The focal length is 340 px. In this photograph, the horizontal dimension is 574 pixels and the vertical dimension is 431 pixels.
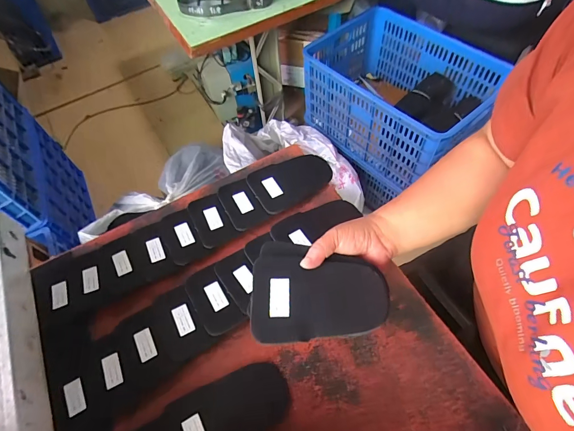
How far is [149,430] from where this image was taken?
39.6cm

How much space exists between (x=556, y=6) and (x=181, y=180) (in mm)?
1319

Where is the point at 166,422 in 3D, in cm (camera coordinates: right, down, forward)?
(-14.3, 24.6, 40.0)

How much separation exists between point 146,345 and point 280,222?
9.88 inches

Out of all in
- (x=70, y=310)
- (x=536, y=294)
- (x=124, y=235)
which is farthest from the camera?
(x=124, y=235)

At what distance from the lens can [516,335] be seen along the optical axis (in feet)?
0.909

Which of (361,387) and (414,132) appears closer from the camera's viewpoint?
(361,387)

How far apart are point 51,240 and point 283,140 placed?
2.921ft

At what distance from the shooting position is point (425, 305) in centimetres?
46.1

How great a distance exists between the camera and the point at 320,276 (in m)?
0.378

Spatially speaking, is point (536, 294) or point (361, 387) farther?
point (361, 387)

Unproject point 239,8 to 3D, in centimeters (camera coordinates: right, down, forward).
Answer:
(-14.4, -61.8, 100.7)

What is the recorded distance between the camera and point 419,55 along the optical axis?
1.237 meters

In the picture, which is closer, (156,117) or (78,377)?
(78,377)

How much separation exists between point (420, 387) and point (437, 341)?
61mm

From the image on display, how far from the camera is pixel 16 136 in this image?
1.170 m

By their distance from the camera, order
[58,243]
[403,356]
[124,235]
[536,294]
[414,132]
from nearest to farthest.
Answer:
[536,294]
[403,356]
[124,235]
[414,132]
[58,243]

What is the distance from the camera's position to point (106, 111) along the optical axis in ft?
6.302

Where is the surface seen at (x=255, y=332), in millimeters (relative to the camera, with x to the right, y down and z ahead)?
(-33, 120, 345)

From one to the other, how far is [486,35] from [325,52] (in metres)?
0.567

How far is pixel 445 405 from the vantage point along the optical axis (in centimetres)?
39.9

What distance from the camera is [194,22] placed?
97.5cm

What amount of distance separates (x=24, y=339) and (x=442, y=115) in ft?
4.267
